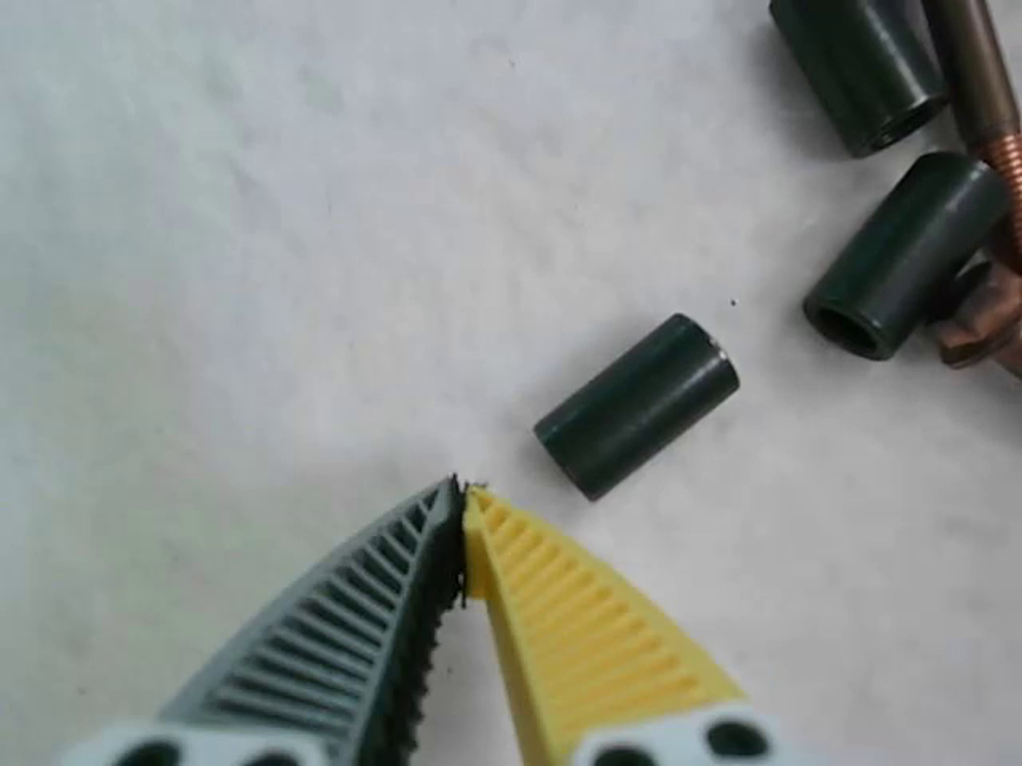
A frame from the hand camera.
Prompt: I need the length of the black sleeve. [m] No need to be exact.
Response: approximately 0.04 meters

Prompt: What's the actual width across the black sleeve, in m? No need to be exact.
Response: approximately 0.02 meters

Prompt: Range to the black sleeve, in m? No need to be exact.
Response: approximately 0.14 meters

